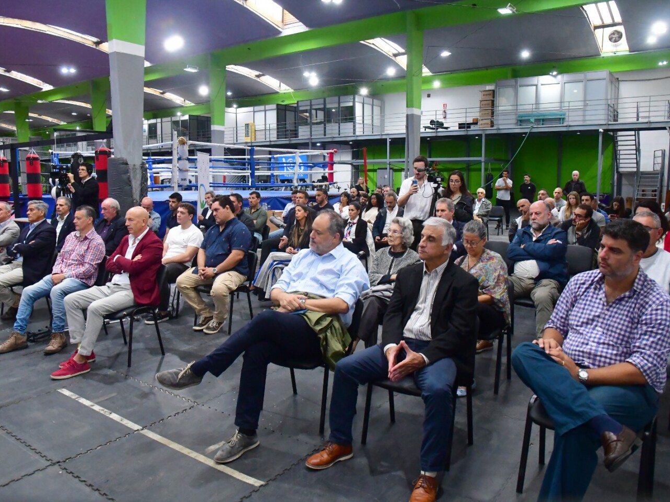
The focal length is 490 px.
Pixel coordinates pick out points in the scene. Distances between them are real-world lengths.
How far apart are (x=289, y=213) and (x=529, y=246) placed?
11.7ft

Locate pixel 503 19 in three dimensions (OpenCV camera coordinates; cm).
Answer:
(411, -567, 1207)

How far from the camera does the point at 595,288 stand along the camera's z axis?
2.19 metres

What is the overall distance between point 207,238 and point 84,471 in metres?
2.49

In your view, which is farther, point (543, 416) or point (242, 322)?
point (242, 322)

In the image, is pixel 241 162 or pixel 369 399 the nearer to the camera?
pixel 369 399

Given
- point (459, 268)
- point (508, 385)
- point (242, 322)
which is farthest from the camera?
point (242, 322)

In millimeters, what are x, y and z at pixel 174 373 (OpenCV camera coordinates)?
(-846, 644, 2565)

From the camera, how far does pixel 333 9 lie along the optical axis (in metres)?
12.2

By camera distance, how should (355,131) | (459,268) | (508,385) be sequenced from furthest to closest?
(355,131) > (508,385) > (459,268)

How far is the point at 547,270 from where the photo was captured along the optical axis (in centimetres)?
381

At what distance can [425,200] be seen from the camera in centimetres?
494

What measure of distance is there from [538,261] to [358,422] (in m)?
2.01

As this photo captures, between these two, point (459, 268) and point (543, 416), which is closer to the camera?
point (543, 416)

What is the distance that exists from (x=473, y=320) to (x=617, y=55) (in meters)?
15.7

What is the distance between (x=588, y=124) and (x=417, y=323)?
13.1 metres

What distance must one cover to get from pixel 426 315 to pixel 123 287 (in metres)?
2.43

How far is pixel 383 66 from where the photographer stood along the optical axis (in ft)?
54.6

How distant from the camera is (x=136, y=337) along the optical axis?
4255 mm

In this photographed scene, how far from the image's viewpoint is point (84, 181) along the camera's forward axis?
5772 millimetres

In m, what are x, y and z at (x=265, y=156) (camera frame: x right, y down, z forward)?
(-1.54, -2.09, 10.78)

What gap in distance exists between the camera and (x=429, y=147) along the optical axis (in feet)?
59.7

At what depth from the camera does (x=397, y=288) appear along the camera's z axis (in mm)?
2565
